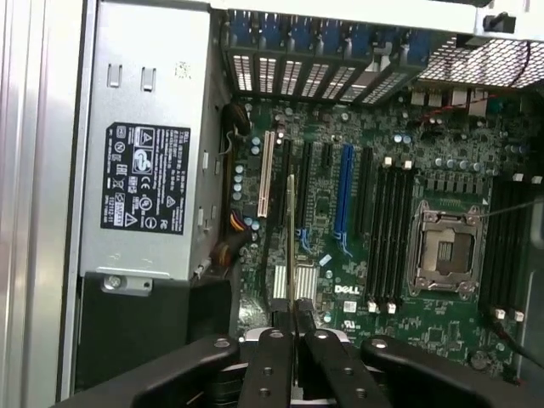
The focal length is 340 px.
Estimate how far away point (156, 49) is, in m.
0.198
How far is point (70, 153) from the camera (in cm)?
19.9
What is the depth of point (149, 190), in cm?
20.2
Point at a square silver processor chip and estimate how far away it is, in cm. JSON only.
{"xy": [444, 251], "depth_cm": 35.4}
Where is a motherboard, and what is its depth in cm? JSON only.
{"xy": [397, 178], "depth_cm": 34.8}
